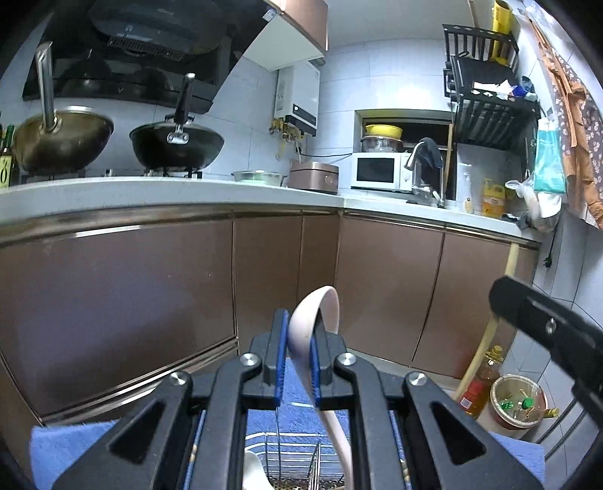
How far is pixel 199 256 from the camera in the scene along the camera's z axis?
1.444 ft

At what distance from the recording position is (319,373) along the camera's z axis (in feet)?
0.241

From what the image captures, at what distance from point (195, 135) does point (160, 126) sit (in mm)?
105

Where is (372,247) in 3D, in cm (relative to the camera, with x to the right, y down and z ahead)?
(31.1, -2.7, 93.5)

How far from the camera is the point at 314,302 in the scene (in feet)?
0.357

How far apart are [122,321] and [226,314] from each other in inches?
10.30

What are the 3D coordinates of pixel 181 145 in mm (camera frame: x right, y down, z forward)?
(-317, -294, 519)

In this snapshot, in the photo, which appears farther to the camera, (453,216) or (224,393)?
(453,216)

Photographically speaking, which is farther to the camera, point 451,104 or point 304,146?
point 304,146

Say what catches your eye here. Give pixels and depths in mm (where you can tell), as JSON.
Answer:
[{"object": "pink spoon", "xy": [303, 328], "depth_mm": 102}, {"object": "clear utensil holder", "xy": [298, 463]}, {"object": "blue towel", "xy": [65, 448]}]

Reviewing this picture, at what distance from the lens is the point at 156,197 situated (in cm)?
32.9

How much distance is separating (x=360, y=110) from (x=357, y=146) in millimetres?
278

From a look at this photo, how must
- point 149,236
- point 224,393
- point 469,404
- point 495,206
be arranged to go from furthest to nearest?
point 495,206
point 469,404
point 149,236
point 224,393

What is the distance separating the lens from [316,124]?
1.431 metres

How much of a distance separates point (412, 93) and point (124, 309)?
1.792 meters

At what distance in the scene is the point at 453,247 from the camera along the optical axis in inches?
29.23

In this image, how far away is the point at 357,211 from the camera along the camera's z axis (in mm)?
950

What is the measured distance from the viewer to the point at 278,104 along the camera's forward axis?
122.0cm
